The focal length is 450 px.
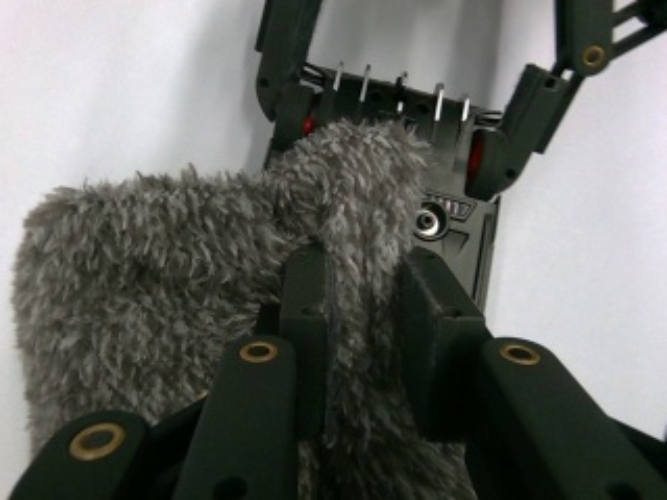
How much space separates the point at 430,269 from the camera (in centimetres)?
8.8

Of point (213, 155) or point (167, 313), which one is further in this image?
point (213, 155)

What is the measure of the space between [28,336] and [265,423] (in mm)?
74

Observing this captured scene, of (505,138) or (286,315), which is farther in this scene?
(505,138)

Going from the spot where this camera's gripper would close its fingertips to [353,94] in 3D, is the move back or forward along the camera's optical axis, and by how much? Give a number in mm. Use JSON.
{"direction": "forward", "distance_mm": 34}

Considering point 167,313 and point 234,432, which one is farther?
point 167,313

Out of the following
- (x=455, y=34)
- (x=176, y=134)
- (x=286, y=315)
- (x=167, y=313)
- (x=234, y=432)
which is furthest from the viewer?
(x=455, y=34)

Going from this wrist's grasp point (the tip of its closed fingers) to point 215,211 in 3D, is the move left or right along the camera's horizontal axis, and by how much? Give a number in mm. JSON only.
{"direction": "left", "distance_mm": 32}

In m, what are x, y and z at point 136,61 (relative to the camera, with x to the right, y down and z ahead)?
(-0.071, -0.068, 0.161)

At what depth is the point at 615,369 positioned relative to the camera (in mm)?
158

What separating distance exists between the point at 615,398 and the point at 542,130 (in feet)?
0.31

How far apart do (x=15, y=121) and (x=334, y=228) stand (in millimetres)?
128

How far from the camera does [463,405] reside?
0.07 m

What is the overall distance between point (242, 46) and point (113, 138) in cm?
5.8

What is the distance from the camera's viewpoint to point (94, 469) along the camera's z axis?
0.05 metres

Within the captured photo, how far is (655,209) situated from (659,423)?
0.257 ft

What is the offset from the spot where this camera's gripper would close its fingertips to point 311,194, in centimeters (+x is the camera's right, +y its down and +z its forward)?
(-1.1, -1.9, -1.9)

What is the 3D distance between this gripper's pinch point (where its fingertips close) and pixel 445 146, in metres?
0.06

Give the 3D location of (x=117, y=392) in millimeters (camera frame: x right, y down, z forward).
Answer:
(-45, 30, 93)

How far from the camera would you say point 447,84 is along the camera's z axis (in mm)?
176

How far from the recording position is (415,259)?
9.2 cm

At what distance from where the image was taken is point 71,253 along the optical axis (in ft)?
0.32

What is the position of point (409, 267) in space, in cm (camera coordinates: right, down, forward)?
(1.5, 0.3, 8.9)

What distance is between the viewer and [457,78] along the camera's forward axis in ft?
0.58

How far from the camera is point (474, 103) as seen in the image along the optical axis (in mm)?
176

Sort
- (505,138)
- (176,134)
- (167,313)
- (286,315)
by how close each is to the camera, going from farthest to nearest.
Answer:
(176,134)
(505,138)
(167,313)
(286,315)

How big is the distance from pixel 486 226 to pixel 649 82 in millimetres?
119
